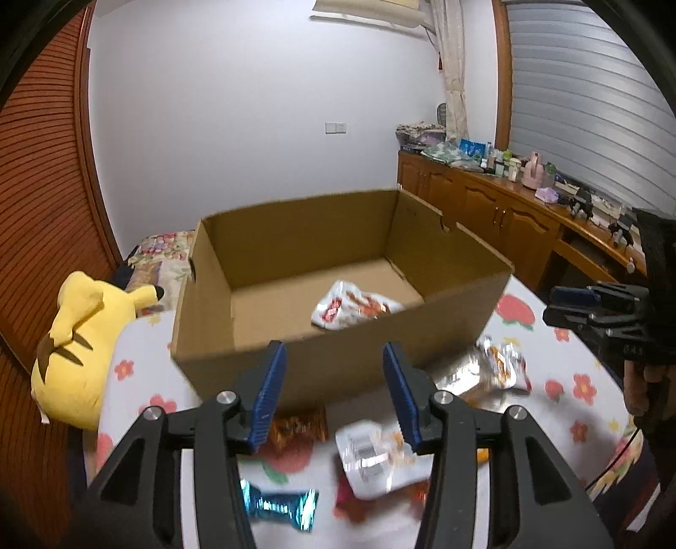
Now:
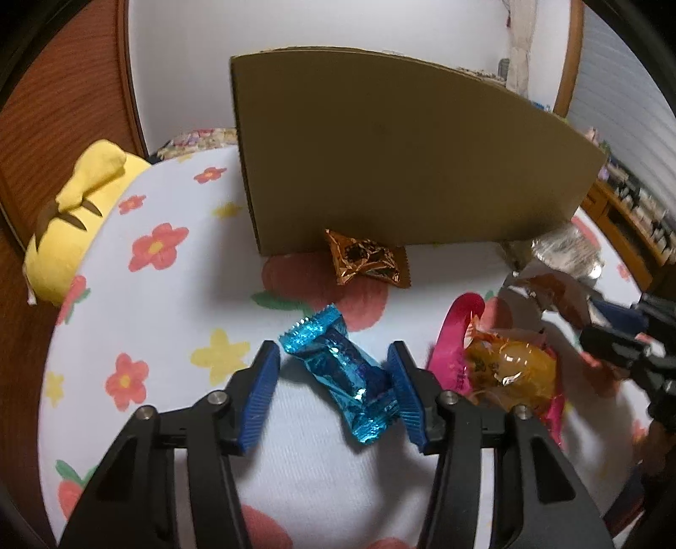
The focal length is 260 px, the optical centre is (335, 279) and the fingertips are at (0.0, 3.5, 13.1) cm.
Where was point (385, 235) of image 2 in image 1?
[313, 395]
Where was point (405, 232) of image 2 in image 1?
[329, 389]
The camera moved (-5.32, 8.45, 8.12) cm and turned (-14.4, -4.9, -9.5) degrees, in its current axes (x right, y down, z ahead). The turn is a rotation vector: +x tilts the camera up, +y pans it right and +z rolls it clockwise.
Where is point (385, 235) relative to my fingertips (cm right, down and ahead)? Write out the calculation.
In image 1: (313, 395)
Lens distortion: too large to triangulate
Depth by eye ≈ 16.5 cm
Right of the camera = (x − centre x) × depth ÷ focal length = (385 − 335) × 16.5 ÷ 260 = 3.2 cm
Down from the camera = (y − centre y) × depth ÷ focal length = (235 − 279) × 16.5 ÷ 260 = -2.8 cm
From the fingertips = (right, down, depth) − fingertips = (3.2, -2.8, 16.5) − (0.0, 3.5, 13.1) = (3.2, -6.3, 3.4) cm
Between the fingers? no
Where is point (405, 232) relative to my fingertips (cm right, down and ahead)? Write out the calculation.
In image 1: (329, 389)
Lens distortion: too large to triangulate
Depth by eye ≈ 16.6 cm
Right of the camera ≈ 4.6 cm
Down from the camera ≈ -3.1 cm
From the fingertips = (right, down, depth) − fingertips = (4.6, -3.1, 16.6) − (0.0, 3.5, 13.1) = (4.6, -6.6, 3.5) cm
Between the fingers? no
